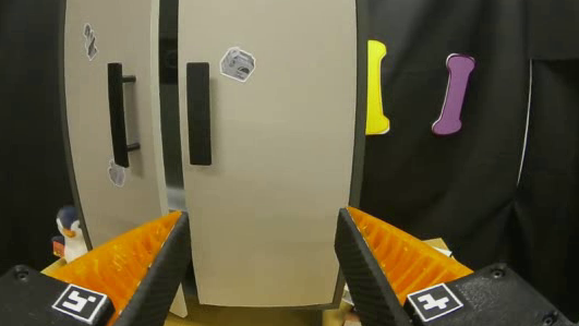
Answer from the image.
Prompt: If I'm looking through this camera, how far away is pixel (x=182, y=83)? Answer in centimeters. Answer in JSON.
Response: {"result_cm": 39.3}

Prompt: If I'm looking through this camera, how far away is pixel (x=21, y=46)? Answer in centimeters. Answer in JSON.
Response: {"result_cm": 62.3}

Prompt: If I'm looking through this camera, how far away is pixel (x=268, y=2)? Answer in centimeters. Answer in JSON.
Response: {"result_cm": 37.2}

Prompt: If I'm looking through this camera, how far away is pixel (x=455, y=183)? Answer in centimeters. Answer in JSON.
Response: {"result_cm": 103.8}

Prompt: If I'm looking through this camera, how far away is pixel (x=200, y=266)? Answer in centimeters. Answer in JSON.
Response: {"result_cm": 50.6}

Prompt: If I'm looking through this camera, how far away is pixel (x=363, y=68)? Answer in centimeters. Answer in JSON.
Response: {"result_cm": 41.6}

